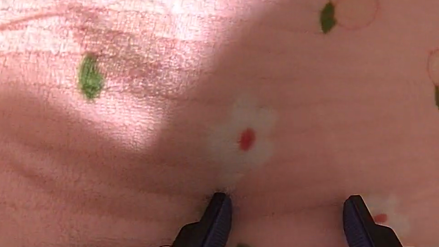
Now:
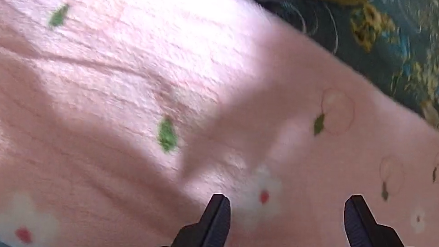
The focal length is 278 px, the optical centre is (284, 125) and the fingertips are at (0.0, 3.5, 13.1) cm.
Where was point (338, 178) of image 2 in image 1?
[365, 91]
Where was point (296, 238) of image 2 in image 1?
[305, 187]
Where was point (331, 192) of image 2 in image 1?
[356, 113]
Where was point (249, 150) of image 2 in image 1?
[218, 74]
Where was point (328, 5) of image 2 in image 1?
out of view
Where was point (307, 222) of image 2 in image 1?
[319, 161]
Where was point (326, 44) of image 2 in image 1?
out of view
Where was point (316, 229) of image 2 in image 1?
[334, 169]
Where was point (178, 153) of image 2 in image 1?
[105, 98]
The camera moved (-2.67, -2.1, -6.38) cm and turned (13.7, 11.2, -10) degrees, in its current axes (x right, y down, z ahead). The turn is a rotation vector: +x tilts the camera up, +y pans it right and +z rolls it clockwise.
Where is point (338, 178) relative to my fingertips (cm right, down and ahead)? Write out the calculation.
In image 1: (365, 91)
Lens distortion: small
With the camera's turn undone = (365, 91) rotated by (-13.7, -11.2, 10) degrees = (308, 167)
Disparity in x = 308 - 338 = -30 px
Pixels from centre = 308 - 284 = 24 px
Depth = (focal length * move right - pixels from centre * move ahead) / disparity = (278 * (-2.67) - 24 * (-6.38)) / (-30) = (-742.26 - (-153.12)) / (-30) = -589.14 / (-30) = 19.6 cm
Right of the camera = (x - centre x) * depth / focal length = (338 - 284) * 19.6 / 278 = 3.8 cm
Down from the camera = (y - centre y) * depth / focal length = (178 - 125) * 19.6 / 278 = 3.7 cm
From the fingertips = (right, down, depth) - fingertips = (3.8, 3.7, 19.6) - (0.0, 3.5, 13.1) = (3.8, 0.2, 6.5) cm
Would the fingertips close on that exact spot? no
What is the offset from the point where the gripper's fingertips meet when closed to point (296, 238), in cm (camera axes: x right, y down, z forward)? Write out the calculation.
In image 1: (305, 187)
Lens distortion: small
With the camera's turn undone = (305, 187) rotated by (-13.7, -11.2, 10) degrees = (231, 261)
Disparity in x = 231 - 296 = -65 px
Pixels from centre = 231 - 284 = -53 px
Depth = (focal length * move right - pixels from centre * move ahead) / disparity = (278 * (-2.67) - (-53) * (-6.38)) / (-65) = (-742.26 - 338.14) / (-65) = -1080.4 / (-65) = 16.6 cm
Right of the camera ~ 0.8 cm
Down from the camera ~ 7.2 cm
From the fingertips = (right, down, depth) - fingertips = (0.8, 7.2, 16.6) - (0.0, 3.5, 13.1) = (0.8, 3.7, 3.5) cm
Would the fingertips close on that exact spot? no
